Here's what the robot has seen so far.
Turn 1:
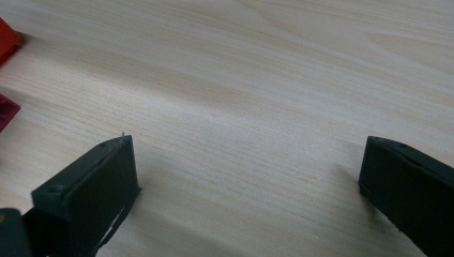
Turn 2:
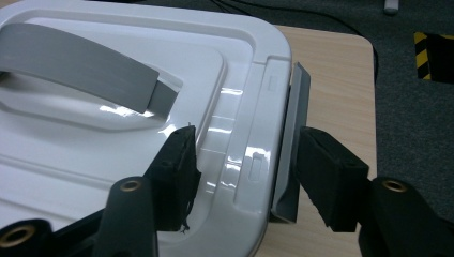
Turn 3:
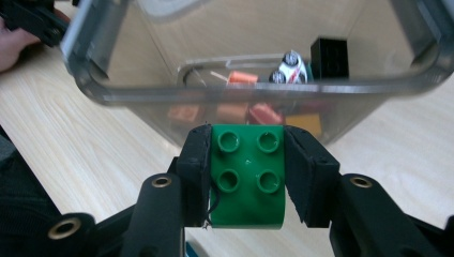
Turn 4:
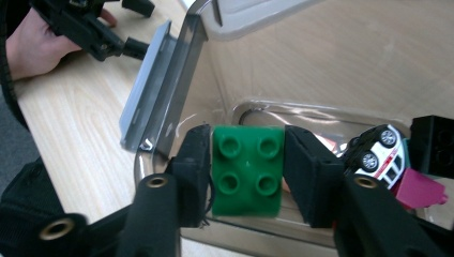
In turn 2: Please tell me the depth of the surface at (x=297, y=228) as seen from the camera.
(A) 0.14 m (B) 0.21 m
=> B
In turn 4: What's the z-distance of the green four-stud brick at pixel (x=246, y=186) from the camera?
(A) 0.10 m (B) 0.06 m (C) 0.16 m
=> A
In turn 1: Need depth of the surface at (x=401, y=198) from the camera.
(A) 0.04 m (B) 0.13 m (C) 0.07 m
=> C
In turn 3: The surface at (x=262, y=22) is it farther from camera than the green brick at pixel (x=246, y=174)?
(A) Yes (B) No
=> A
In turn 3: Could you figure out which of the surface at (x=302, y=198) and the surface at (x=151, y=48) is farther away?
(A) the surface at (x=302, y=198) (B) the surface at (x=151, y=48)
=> B
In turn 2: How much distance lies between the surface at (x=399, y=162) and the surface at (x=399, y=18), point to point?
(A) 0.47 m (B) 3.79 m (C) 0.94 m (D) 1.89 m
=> C
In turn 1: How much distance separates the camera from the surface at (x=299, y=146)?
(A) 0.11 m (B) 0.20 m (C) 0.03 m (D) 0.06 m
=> A
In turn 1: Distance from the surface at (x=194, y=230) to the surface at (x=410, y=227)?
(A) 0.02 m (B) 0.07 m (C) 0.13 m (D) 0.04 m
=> B
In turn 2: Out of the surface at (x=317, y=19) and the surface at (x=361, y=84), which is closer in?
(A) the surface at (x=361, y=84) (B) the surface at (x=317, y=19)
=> A
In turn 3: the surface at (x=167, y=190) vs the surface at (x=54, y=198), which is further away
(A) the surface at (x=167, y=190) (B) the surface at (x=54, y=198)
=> B
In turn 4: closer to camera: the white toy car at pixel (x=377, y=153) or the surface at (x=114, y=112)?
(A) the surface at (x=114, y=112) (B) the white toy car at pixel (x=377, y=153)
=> B
